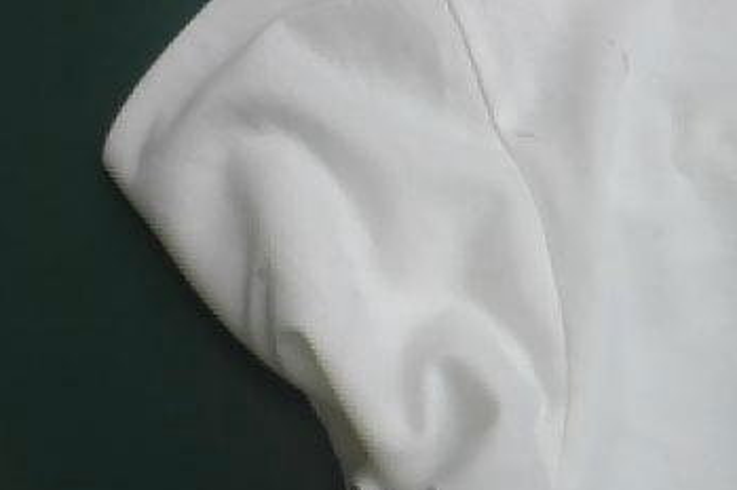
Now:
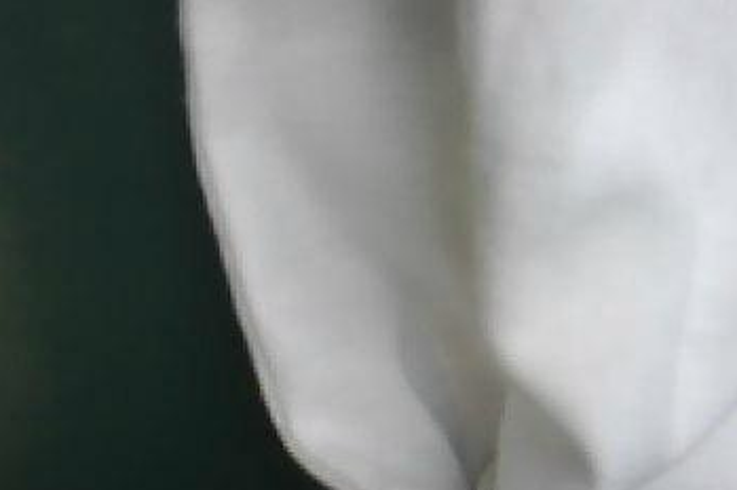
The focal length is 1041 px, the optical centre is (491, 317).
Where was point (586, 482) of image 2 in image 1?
out of view
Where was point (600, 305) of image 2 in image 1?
out of view
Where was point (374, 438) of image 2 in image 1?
out of view
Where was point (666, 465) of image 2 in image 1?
out of view
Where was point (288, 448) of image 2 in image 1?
out of view
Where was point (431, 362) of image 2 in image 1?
out of view
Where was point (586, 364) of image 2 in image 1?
out of view
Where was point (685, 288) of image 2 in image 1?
out of view
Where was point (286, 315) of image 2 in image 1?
out of view
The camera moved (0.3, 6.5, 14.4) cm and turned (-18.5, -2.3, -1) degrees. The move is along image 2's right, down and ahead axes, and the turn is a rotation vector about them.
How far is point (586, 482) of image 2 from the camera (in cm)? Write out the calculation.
In image 1: out of view, so can't triangulate
Estimated depth ≈ 11.3 cm
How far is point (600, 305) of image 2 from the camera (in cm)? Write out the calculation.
In image 1: out of view, so can't triangulate
Estimated depth ≈ 11.5 cm
